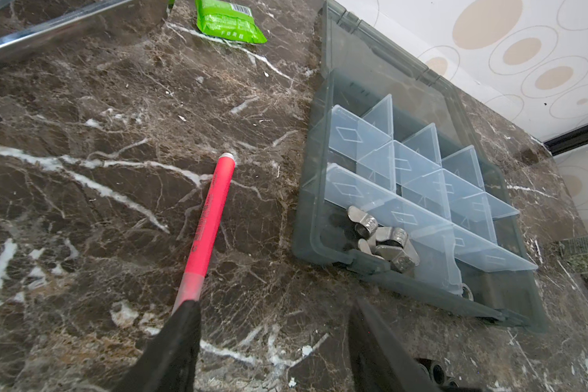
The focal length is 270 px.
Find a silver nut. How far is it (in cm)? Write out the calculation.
Position in the image: (367, 223)
Endpoints: (347, 213), (375, 232)
Span in the image = sqrt((375 - 347)**2 + (232 - 213)**2) = 34 px
Real span ~ 3.4 cm
Distance from the camera = focal length * real span / span in the image = 270 * 3.4 / 34 = 27.0 cm
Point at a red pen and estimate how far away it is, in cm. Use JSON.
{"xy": [190, 288], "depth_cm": 18.4}
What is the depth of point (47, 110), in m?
0.200
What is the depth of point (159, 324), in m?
0.178
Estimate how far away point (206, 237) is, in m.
0.202
